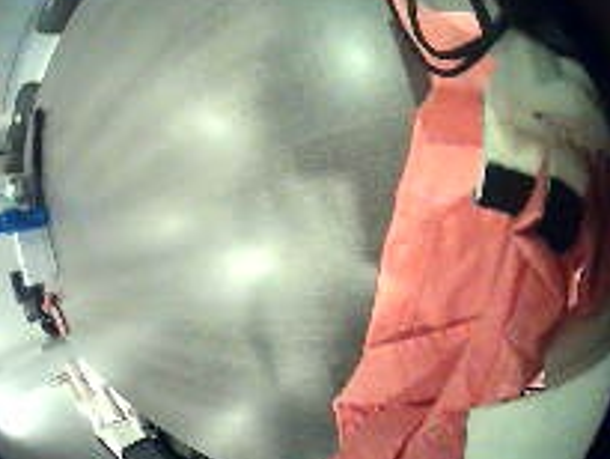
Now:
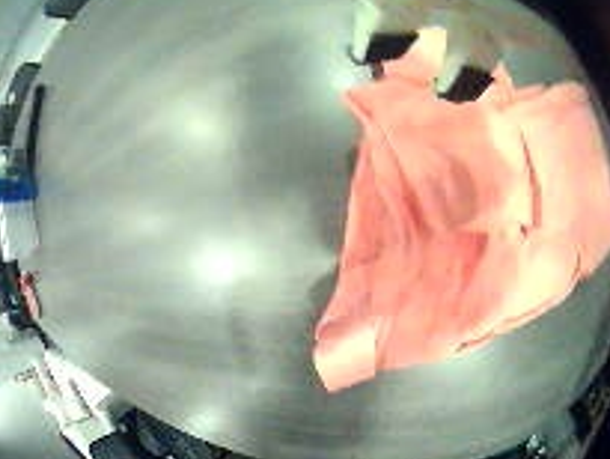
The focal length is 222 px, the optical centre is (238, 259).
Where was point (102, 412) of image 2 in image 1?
[134, 418]
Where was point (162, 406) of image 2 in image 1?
[185, 429]
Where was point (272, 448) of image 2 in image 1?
out of view
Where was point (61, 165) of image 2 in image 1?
[67, 190]
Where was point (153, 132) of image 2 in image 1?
[146, 160]
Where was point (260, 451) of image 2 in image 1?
out of view
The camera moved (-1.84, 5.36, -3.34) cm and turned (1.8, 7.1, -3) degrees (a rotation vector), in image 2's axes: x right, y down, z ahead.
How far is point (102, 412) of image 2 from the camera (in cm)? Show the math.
In image 1: (134, 418)
Lens distortion: too large to triangulate
Depth by eye ~ 104.3 cm
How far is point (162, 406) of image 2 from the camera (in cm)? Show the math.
In image 1: (185, 429)
Lens distortion: too large to triangulate
Depth by eye ~ 37.8 cm
